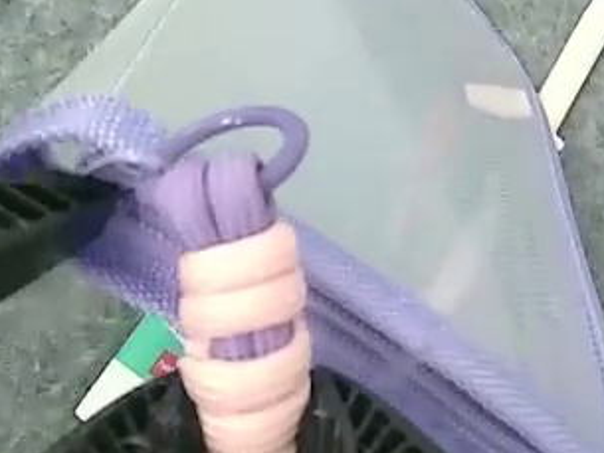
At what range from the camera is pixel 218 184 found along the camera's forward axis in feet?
0.32

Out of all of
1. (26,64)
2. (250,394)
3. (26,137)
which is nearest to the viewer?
(250,394)

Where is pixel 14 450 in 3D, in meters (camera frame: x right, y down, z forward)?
(-0.091, 0.071, 0.283)

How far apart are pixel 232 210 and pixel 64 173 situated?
0.04 m

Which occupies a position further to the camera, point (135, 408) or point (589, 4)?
point (589, 4)

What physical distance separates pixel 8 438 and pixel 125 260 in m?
0.17

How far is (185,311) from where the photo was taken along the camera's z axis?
104mm

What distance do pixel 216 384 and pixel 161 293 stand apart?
0.04 meters

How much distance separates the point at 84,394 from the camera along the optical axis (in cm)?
28.8

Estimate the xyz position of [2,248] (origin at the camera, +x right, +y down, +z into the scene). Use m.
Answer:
(-0.036, 0.003, 0.109)

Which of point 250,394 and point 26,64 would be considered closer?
point 250,394

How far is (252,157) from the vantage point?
0.10m

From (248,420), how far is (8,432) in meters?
0.20

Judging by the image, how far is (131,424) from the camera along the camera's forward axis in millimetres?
109

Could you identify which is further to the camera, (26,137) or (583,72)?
(583,72)

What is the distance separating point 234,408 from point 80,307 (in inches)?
7.86

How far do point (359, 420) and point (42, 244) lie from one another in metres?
0.05

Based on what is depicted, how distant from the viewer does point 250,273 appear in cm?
10.0

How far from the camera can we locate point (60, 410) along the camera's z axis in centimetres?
28.7

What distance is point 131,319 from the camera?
0.29 m

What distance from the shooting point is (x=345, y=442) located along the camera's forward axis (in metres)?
0.11

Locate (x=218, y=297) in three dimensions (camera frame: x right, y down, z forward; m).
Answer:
(-0.009, 0.008, 0.101)

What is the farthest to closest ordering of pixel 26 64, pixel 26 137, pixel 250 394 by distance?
pixel 26 64 > pixel 26 137 > pixel 250 394
